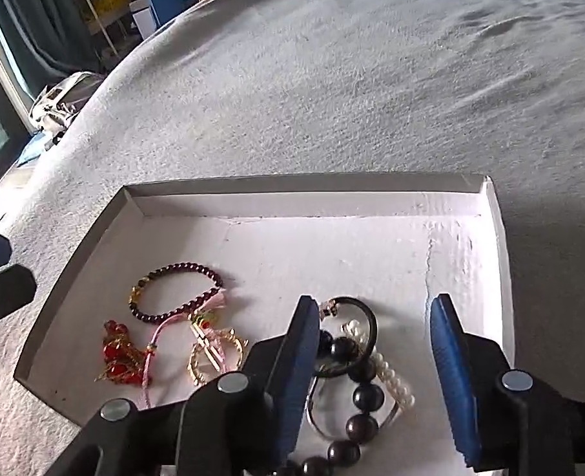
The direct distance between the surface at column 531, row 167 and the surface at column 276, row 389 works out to 10.3 inches.
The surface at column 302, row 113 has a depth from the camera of 15.3 inches.
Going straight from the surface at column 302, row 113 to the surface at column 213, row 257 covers 7.3 inches.
